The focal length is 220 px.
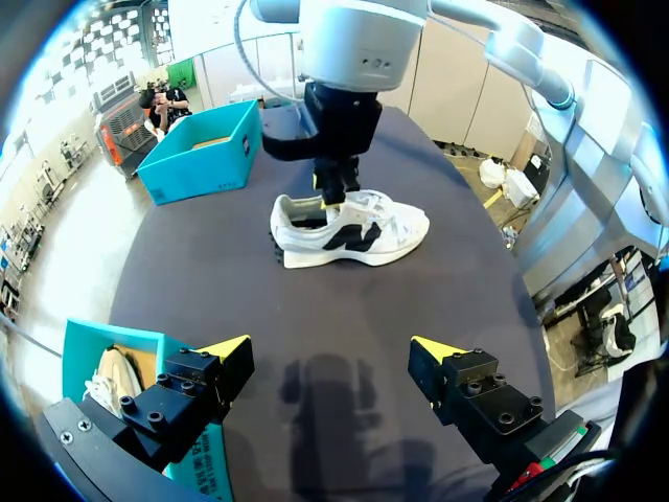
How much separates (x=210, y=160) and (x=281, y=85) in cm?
166.0

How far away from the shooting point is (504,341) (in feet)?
0.99

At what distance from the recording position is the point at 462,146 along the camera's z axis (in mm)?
2135

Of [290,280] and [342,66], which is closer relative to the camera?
[342,66]

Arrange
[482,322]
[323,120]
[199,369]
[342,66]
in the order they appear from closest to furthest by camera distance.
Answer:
[199,369] < [342,66] < [323,120] < [482,322]

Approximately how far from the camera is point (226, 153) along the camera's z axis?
0.42 meters

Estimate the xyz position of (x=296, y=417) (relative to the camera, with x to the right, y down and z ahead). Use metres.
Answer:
(-0.052, 0.229, 0.249)

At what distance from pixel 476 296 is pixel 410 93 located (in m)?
2.23

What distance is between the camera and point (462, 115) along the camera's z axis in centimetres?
178.6

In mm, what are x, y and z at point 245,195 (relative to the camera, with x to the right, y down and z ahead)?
(-216, -150, 501)

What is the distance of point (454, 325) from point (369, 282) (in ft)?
0.56

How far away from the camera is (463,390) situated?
2.18 inches

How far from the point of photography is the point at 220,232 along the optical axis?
0.43 m

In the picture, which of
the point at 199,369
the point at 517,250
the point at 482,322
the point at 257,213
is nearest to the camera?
the point at 199,369

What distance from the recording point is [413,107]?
181.7 cm

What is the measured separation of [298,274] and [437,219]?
33.4 cm

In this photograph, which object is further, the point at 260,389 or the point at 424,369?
the point at 260,389

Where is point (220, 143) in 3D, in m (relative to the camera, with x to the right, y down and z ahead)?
(-0.248, -0.247, 0.395)

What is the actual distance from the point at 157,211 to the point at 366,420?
27.58 inches

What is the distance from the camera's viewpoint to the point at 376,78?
125mm

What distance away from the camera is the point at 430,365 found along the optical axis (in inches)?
3.17

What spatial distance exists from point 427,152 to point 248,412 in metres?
0.84

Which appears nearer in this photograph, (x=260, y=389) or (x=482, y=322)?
(x=260, y=389)
